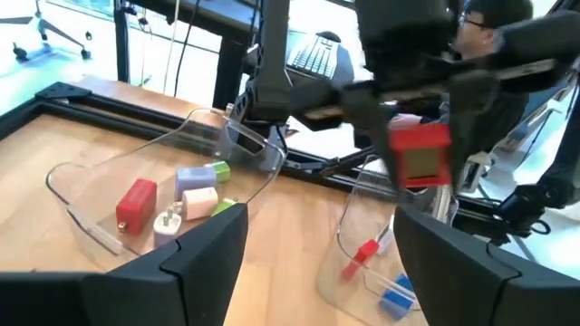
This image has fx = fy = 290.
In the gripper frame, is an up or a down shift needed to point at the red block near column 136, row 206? down
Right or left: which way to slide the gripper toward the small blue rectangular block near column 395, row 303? right
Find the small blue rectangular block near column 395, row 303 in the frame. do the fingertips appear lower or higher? higher
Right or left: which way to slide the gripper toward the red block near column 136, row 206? left
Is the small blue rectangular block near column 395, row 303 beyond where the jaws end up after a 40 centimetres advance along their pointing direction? no
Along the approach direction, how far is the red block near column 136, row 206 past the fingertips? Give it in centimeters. about 22.5 centimetres
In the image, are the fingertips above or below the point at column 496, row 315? above
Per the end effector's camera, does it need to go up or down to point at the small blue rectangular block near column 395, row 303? down
